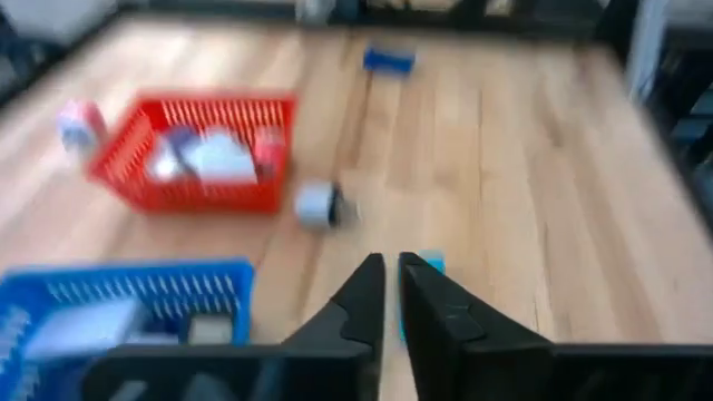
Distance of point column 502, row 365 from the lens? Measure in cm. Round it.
5
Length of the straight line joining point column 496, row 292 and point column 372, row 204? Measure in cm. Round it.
12
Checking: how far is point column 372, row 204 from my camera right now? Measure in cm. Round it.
32
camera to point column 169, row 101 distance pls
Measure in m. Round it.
0.34
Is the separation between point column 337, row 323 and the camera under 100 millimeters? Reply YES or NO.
YES
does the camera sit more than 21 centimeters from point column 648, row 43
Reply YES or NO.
YES
